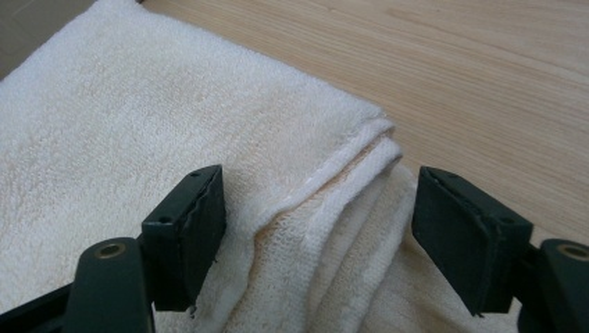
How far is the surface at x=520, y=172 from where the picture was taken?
approximately 12.1 cm

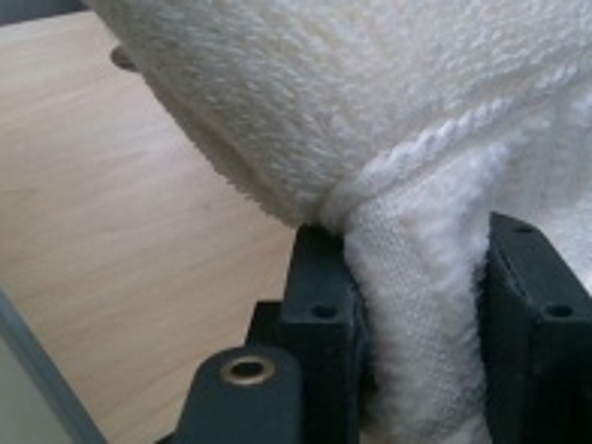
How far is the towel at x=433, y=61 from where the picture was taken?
approximately 8.9 cm

